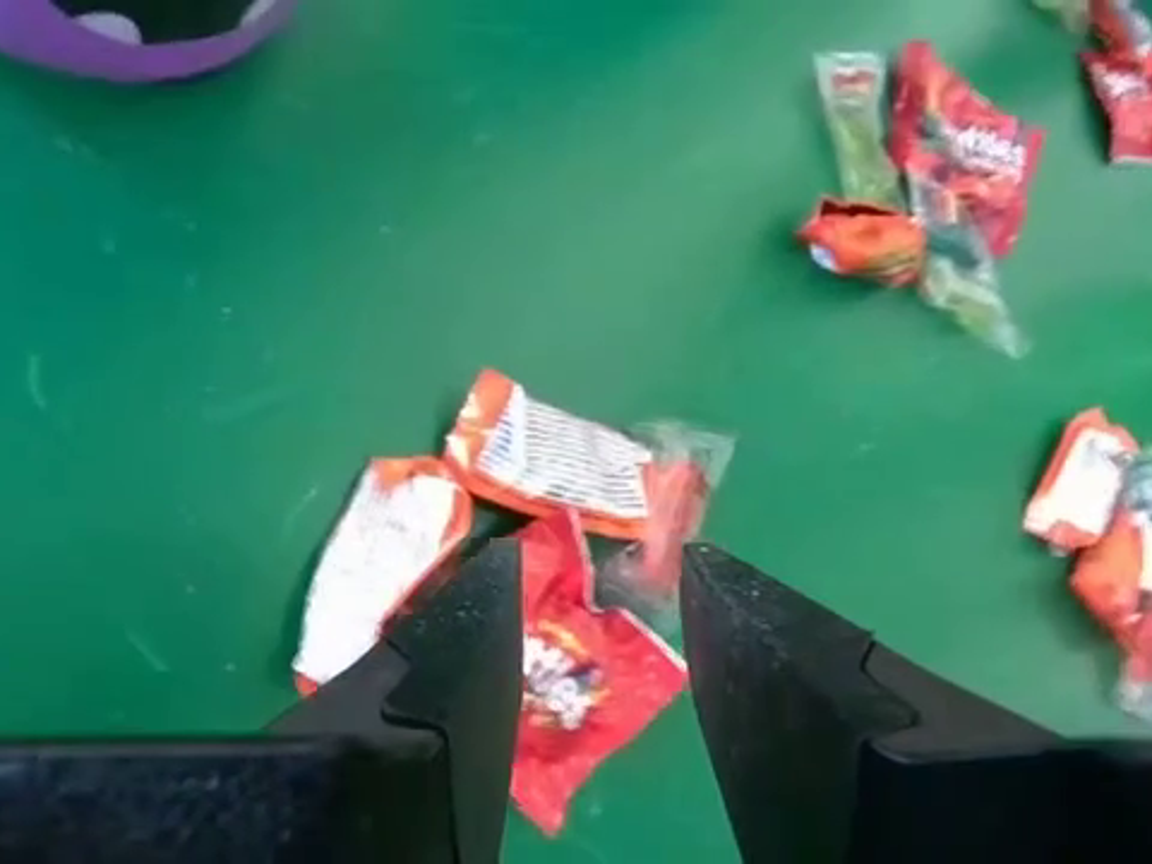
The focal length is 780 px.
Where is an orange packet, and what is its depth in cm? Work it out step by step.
Pixel: (1069, 514)
Edges: (1049, 464), (1116, 498)
Span in the image = √((1116 - 1049)² + (498 - 464)²) = 75 px
Actual span ≈ 3.9 cm
Depth = focal length · actual span / span in the image = 780 · 3.9 / 75 = 40.6 cm
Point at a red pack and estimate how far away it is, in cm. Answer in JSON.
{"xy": [963, 145], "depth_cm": 37.5}
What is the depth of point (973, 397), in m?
0.373
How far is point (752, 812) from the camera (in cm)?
8.2
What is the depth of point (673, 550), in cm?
26.0
